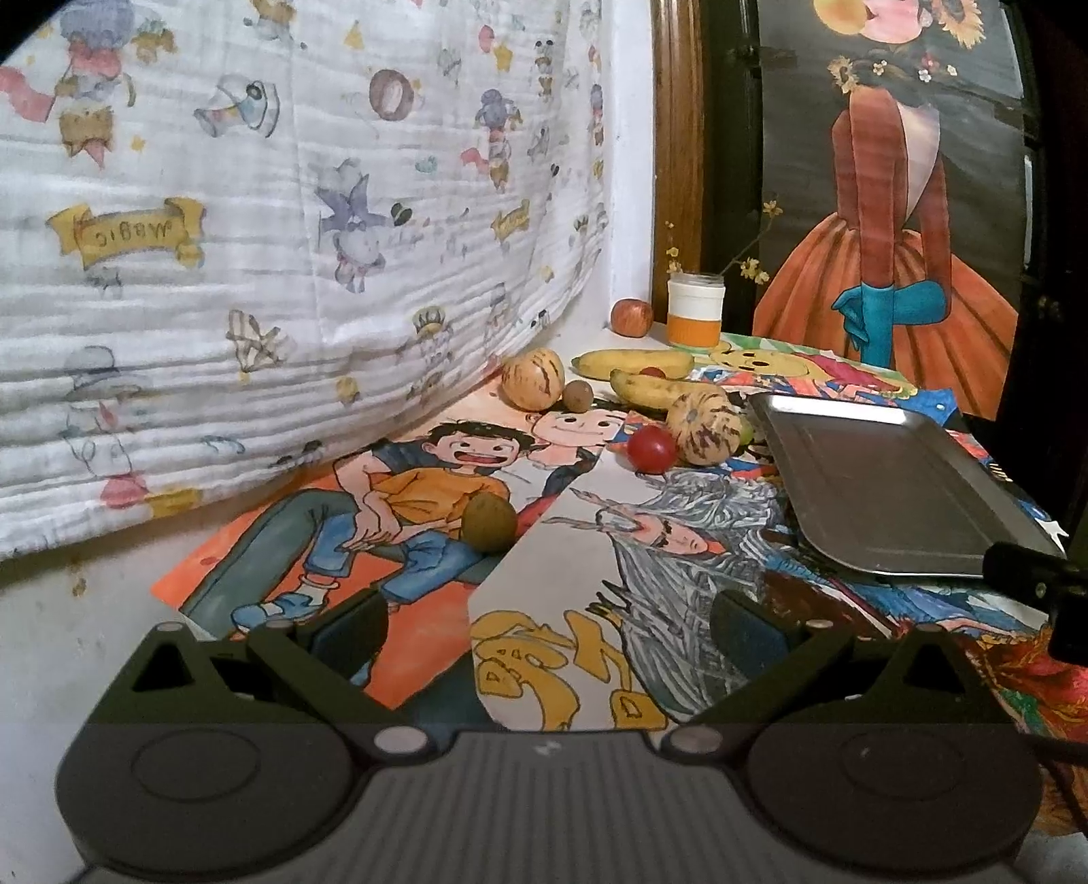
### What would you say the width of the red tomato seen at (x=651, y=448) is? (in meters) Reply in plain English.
The physical width of the red tomato seen at (x=651, y=448) comes out to 0.032 m.

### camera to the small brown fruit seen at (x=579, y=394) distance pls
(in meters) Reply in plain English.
The camera is separated from the small brown fruit seen at (x=579, y=394) by 0.422 m.

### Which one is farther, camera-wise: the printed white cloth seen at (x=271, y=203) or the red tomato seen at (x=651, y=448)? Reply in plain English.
Of the two, the printed white cloth seen at (x=271, y=203) and the red tomato seen at (x=651, y=448), the farther is the red tomato.

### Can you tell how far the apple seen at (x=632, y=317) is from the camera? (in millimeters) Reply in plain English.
The apple seen at (x=632, y=317) lies at roughly 732 mm from the camera.

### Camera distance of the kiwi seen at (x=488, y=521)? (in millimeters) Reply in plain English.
In this image, the depth of the kiwi seen at (x=488, y=521) is roughly 235 mm.

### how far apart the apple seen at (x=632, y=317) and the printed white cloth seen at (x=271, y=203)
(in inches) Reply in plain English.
The straight-line distance between the apple seen at (x=632, y=317) and the printed white cloth seen at (x=271, y=203) is 24.1 in.

